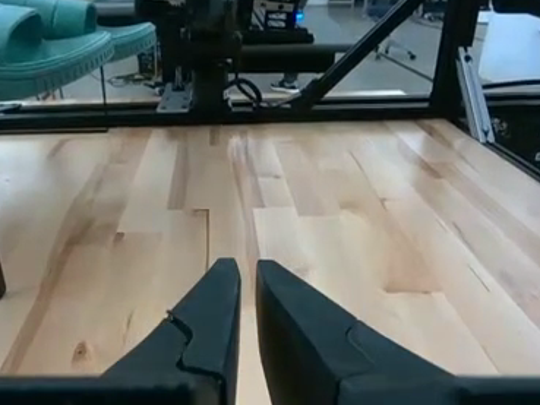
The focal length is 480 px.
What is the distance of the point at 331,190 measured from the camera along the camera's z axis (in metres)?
0.629

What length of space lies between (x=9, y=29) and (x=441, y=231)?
0.468m

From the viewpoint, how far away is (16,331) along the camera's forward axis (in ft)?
1.227

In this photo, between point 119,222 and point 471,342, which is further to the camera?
point 119,222

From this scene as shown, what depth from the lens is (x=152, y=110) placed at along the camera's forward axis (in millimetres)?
854

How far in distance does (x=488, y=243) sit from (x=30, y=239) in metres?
0.495

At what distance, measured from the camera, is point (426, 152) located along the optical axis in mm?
741

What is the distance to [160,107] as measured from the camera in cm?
83.4

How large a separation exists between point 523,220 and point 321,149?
0.283m

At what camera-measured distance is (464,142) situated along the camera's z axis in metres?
0.782

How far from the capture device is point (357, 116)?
2.886 feet

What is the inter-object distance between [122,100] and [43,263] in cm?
48.6

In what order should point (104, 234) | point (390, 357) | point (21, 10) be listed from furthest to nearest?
point (104, 234) → point (21, 10) → point (390, 357)

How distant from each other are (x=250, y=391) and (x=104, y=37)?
32.9 centimetres

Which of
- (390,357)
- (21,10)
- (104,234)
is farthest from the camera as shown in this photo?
(104,234)

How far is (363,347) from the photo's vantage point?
0.068m

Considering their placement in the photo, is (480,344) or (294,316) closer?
(294,316)

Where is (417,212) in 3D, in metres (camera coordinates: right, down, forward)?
(0.170, 0.012, 0.587)

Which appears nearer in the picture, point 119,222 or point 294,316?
point 294,316

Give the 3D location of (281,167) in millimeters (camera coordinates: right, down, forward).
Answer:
(14, -50, 682)

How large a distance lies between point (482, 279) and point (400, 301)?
92mm

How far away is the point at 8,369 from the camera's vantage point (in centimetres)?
33.5

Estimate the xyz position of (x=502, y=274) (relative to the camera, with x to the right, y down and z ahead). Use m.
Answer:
(0.218, 0.068, 0.486)
